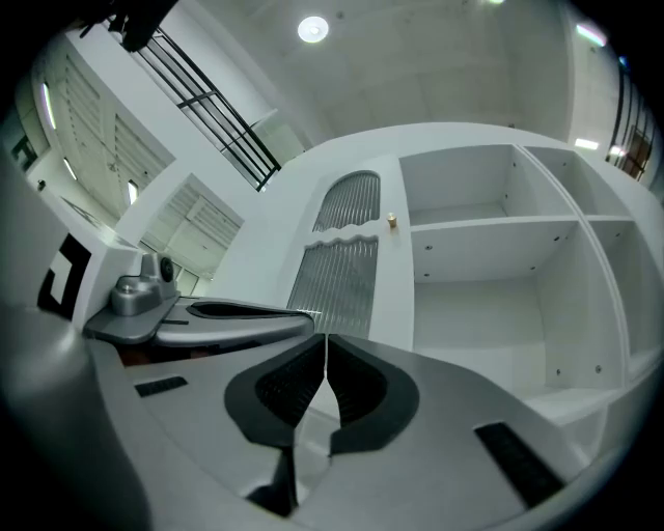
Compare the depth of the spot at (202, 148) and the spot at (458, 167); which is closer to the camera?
That's the spot at (458, 167).
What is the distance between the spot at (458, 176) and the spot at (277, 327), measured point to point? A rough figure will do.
Around 65 cm.
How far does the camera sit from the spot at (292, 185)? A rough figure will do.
Looks like 150 cm.
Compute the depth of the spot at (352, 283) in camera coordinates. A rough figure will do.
Somewhere near 28 cm.
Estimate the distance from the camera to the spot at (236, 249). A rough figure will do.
134 cm from the camera.
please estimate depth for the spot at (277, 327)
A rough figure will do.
Estimated at 9 cm.
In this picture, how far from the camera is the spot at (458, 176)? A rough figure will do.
Around 41 cm.
